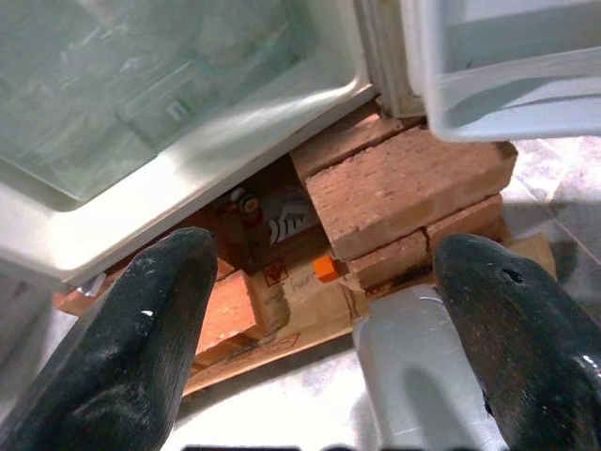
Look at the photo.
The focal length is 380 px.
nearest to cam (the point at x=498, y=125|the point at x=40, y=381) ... The point at x=40, y=381.
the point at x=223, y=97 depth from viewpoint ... 44.1 cm.
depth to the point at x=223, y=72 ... 42.1 cm.
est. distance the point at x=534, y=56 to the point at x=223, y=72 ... 30.3 cm.
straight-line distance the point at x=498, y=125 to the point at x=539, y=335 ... 24.6 cm.
